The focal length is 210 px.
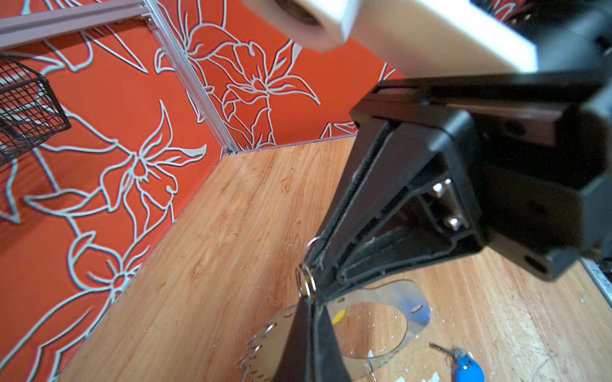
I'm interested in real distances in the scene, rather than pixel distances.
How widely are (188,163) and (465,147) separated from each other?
69.0 cm

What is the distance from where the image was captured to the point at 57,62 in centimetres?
38.3

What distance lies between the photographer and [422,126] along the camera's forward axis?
7.7 centimetres

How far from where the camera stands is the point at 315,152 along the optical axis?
0.572m

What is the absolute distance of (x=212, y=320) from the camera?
0.328 meters

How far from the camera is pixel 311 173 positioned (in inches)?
20.09

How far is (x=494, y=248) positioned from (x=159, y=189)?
64.4 centimetres

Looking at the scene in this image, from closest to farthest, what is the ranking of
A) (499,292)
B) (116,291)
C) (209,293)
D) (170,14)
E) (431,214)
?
(431,214), (499,292), (209,293), (116,291), (170,14)

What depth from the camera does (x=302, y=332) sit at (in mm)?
71

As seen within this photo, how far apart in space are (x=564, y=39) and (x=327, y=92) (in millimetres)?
553

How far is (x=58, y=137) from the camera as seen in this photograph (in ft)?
1.247

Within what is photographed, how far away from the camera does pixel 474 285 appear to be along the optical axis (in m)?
0.261

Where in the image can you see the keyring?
(308, 283)

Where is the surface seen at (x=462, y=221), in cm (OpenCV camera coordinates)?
(6.3, 1.5, 8.8)

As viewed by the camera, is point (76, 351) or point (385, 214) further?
point (76, 351)

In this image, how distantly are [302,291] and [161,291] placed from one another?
0.429 m

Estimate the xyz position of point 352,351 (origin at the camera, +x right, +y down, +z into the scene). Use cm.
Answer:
(4.9, 18.5, 25.1)

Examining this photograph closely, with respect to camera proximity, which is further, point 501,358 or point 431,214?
point 501,358
